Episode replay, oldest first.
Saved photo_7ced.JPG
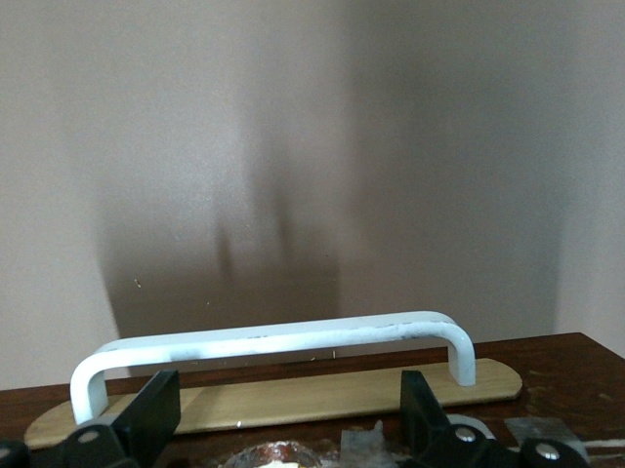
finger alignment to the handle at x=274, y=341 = left: 6 millimeters / up: 21 millimeters
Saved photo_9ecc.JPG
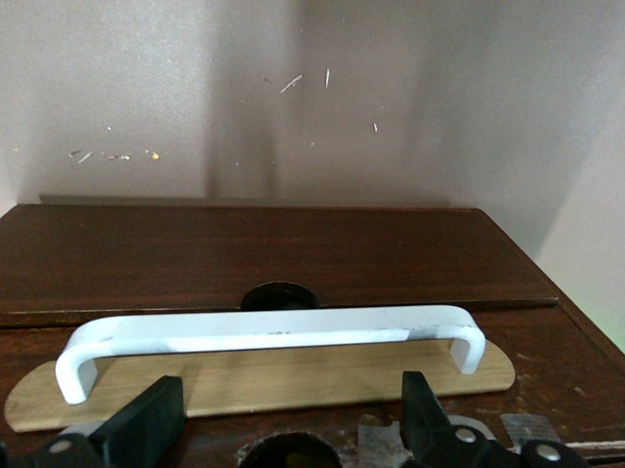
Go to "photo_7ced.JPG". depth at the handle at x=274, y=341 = 154 millimeters
